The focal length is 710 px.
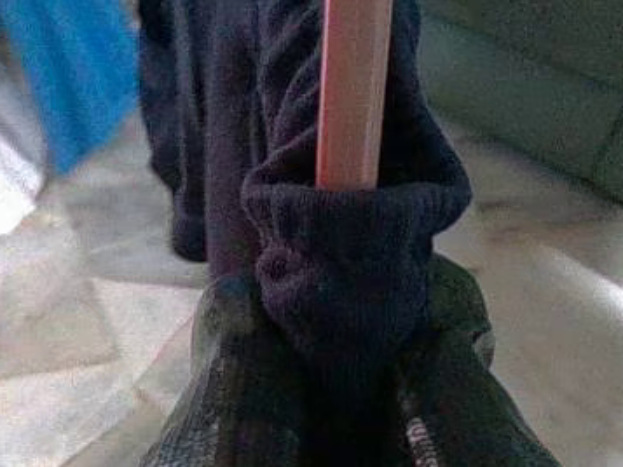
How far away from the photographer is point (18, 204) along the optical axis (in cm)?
104.4

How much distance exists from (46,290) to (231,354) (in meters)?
1.01

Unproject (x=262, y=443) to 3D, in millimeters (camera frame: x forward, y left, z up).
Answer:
(62, 4, -19)

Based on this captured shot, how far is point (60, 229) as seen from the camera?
108.3cm

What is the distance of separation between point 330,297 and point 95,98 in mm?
1064

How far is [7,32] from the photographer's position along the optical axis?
0.89m

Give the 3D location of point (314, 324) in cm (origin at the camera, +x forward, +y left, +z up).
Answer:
(6.9, 0.0, -0.9)

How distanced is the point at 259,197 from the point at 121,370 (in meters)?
0.91

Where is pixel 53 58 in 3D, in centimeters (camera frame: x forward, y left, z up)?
(96.3, 35.4, 23.9)

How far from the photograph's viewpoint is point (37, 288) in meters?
1.01

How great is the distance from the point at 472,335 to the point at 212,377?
29 millimetres

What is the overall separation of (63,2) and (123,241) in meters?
0.35

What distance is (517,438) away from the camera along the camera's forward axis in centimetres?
6.3

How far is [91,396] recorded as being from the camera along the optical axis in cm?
90.2

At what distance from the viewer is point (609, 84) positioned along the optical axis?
3.210ft

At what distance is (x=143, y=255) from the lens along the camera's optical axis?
1.06 metres

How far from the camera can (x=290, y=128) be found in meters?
0.08

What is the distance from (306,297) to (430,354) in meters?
0.01
